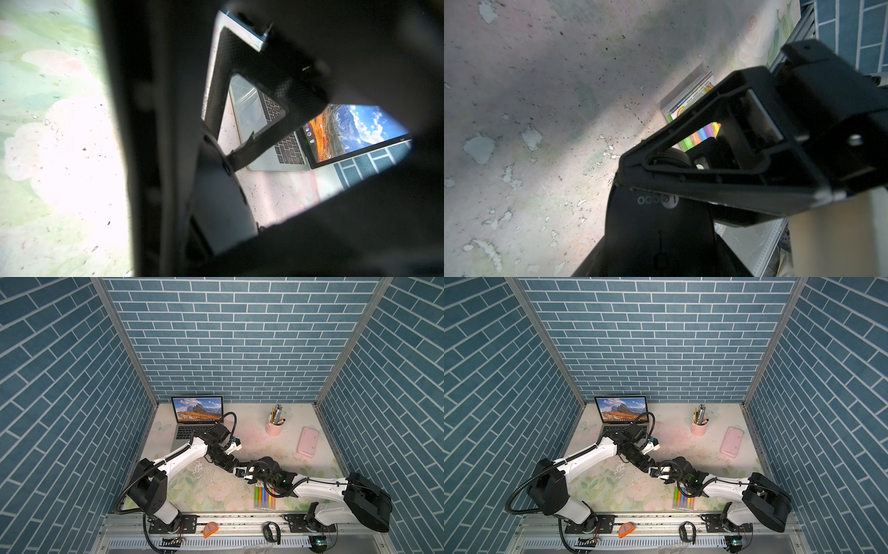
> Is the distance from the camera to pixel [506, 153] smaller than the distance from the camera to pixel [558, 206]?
Yes
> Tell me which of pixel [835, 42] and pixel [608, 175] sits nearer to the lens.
pixel [608, 175]
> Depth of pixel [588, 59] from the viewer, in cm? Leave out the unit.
15.8
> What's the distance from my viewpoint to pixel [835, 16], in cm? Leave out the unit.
41.1
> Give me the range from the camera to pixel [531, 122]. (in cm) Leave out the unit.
14.3
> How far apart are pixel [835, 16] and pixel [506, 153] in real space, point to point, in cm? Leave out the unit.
73.3
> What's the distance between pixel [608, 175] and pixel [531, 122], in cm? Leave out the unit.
9.2
